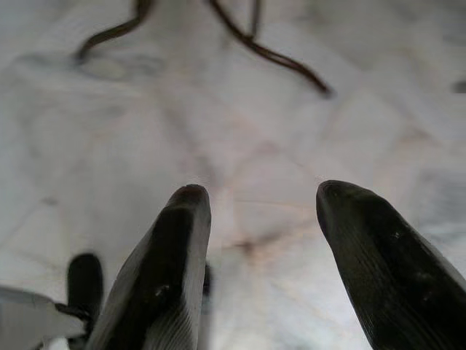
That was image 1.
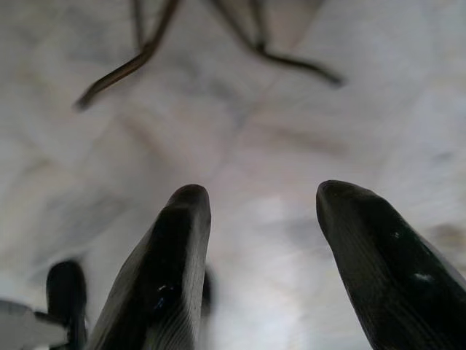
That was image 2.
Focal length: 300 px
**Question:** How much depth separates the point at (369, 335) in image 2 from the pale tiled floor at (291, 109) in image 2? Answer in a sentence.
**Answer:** That's about 657mm.

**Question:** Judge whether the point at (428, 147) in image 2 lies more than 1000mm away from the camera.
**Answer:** No

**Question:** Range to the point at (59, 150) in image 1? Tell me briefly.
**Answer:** Close to 774mm.

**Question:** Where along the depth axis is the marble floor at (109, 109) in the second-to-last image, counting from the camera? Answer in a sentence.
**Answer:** It's 790mm away.

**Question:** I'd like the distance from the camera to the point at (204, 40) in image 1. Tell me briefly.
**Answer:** 815mm or so.

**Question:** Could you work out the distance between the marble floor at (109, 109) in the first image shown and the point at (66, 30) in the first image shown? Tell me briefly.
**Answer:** 286mm or so.

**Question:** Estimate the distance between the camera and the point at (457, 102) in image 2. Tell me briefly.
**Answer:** Roughly 737mm.

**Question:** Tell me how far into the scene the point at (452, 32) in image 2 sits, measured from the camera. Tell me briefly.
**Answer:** 759mm, roughly.

